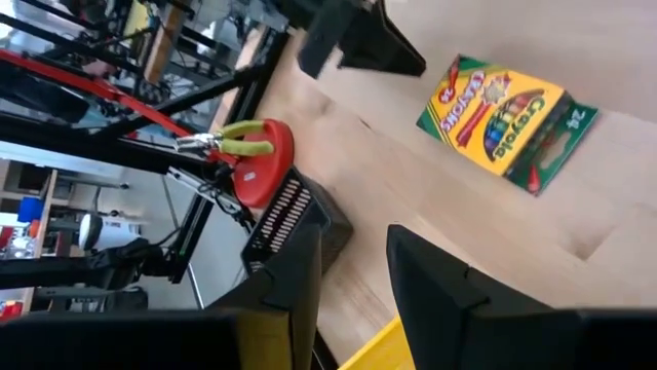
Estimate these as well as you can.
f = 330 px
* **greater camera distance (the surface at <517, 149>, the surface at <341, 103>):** The surface at <341, 103>
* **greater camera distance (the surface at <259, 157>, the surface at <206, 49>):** The surface at <206, 49>
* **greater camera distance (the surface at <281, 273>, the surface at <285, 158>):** The surface at <285, 158>
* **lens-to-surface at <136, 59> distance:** 183cm
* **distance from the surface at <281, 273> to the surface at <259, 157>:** 47cm
